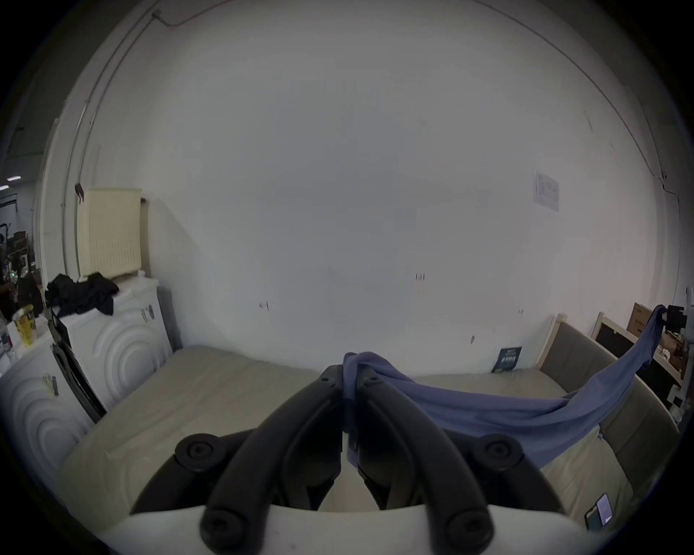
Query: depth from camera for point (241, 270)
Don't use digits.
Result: Eighty-three centimetres
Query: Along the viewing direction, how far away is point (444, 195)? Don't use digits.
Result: Seventy centimetres
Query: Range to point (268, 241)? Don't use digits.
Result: Seventy-nine centimetres
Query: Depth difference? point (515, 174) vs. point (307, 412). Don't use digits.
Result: Fifty-seven centimetres
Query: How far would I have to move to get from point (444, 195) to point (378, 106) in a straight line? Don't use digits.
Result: Forty-five centimetres
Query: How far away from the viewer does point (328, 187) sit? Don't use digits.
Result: Seventy-three centimetres
